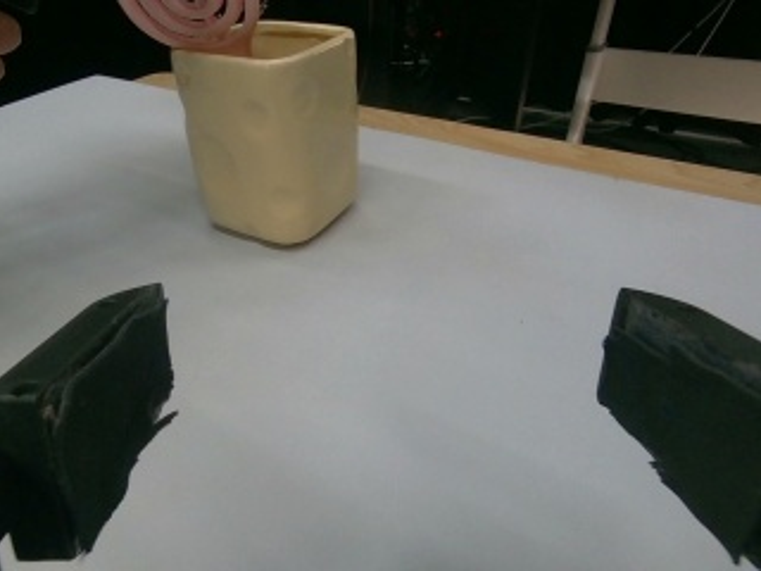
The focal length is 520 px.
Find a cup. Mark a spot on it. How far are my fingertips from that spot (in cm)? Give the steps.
Where the fingertips would meet: at (372, 315), depth ≈ 11.2 cm
Cup: at (274, 132), depth ≈ 26.4 cm
Ahead = object depth − fingertip depth = 26.4 − 11.2 = 15.2 cm
Right of the fingertips ≈ -3.8 cm
Down from the fingertips ≈ -8.5 cm
Total distance = √(ahead² + right² + down²) = √(15.2² + (-3.8)² + (-8.5)²) = 17.8 cm
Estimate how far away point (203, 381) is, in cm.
23.6
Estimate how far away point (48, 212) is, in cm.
36.8
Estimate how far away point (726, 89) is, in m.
1.35
